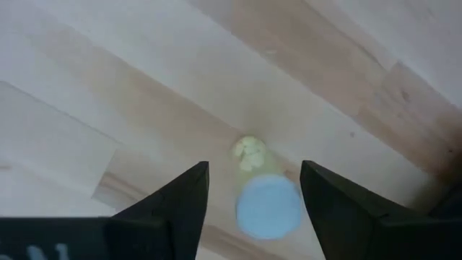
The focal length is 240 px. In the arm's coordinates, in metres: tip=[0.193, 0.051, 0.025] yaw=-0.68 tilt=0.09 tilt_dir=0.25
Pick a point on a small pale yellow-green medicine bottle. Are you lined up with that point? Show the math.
Small pale yellow-green medicine bottle: pixel (263, 198)
Going straight down, the gripper lands at: (256, 171)
Error right in the image ≈ 0.000 m
Error up in the image ≈ -0.003 m
Image right, in the arm's axes = (cos(yaw), sin(yaw)) = (cos(-0.68), sin(-0.68)) = (0.778, -0.629)
Image up, in the arm's axes = (-sin(yaw), cos(yaw)) = (0.629, 0.778)
Move = error right × image right + error up × image up = 0.000 × (0.778, -0.629) + (-0.003) × (0.629, 0.778) = (-0.002, -0.002) m
New position = tip + move = (0.193, 0.051) + (-0.002, -0.002) = (0.191, 0.049) m
Length of the move = √((-0.002)² + (-0.002)²) = 0.003 m
Lined up (within 0.02 m)? 0.003 < 0.02, so yes
